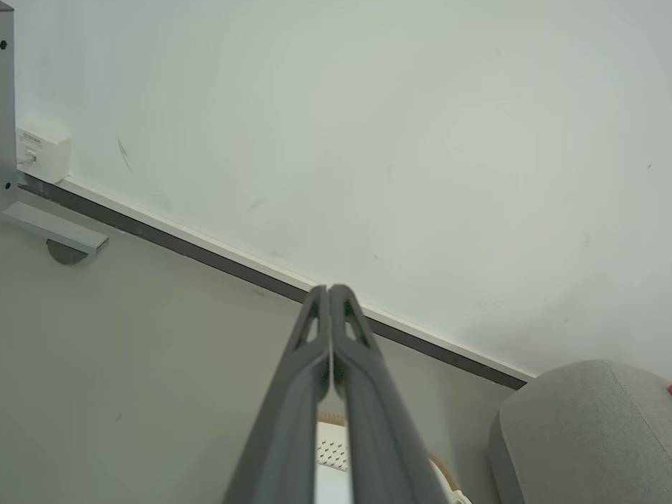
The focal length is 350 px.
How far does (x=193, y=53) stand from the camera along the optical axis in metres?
0.569

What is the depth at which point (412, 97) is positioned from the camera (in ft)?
1.942

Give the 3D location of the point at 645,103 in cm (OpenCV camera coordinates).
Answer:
(51.0, -24.4, 57.7)

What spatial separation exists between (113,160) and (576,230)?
93.0 cm

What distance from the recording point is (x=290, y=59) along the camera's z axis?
1.868 feet

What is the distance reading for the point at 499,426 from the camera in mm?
667

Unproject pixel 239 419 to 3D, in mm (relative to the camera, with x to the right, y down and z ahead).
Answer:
(-159, 278, 555)

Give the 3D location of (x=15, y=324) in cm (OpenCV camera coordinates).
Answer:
(-49.7, 11.2, 49.9)

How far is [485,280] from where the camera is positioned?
0.782 metres

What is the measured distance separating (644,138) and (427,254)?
0.419 m

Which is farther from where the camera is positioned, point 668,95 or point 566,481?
point 668,95

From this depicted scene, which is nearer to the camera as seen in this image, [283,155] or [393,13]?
[393,13]

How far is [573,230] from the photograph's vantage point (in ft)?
2.317

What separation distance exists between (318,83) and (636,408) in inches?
27.69

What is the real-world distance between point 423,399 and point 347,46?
71.9 cm

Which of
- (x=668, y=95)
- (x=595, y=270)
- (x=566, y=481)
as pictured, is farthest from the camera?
(x=595, y=270)

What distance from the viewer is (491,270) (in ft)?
2.515

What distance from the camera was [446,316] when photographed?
0.844m

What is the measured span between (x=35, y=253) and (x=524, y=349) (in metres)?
1.105

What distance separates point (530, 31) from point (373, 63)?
0.238 metres

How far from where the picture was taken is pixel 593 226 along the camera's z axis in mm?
699

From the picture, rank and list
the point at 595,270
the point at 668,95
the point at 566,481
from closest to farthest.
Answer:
the point at 566,481 < the point at 668,95 < the point at 595,270

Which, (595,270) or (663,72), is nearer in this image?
(663,72)
